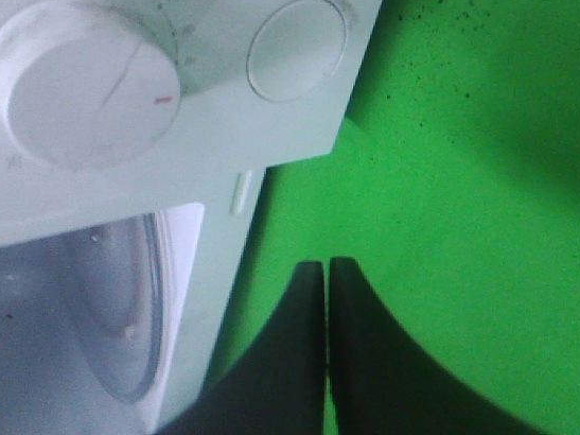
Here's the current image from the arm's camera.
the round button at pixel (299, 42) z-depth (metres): 0.156
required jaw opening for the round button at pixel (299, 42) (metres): 0.034
